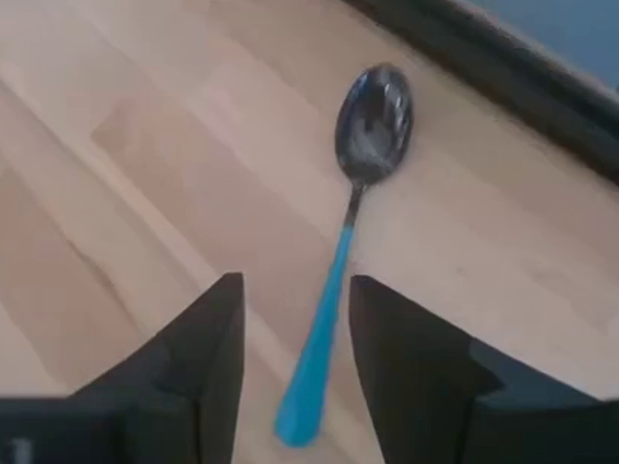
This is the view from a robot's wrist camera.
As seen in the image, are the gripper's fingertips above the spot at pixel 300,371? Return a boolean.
True
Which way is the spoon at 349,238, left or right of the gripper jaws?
right
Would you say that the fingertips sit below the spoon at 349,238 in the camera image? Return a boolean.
True
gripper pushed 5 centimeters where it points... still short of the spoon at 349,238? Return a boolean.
True
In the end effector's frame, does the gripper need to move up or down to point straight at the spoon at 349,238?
Down
